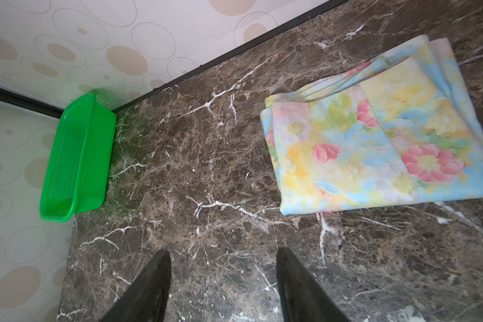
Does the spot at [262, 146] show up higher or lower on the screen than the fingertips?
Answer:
Higher.
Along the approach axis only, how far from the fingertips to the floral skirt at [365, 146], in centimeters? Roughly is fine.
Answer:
16 cm.
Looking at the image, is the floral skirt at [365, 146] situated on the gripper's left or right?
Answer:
Right.
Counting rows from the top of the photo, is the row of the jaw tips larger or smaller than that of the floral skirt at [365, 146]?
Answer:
Larger.
